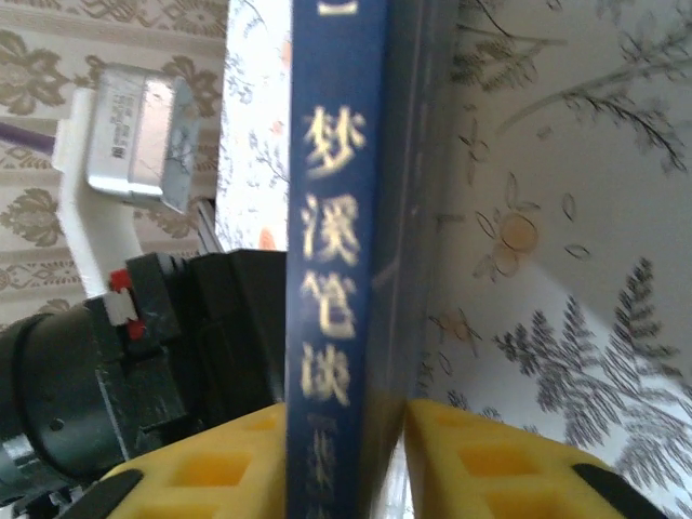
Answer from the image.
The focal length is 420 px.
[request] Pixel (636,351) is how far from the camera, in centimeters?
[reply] 10.3 centimeters
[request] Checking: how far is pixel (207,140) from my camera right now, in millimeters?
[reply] 465 millimeters
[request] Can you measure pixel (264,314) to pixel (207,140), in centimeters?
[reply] 38.5 centimeters
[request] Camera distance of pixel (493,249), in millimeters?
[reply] 138 millimeters
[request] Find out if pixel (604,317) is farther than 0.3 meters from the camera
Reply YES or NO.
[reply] NO
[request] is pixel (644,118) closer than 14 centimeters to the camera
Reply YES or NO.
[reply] YES
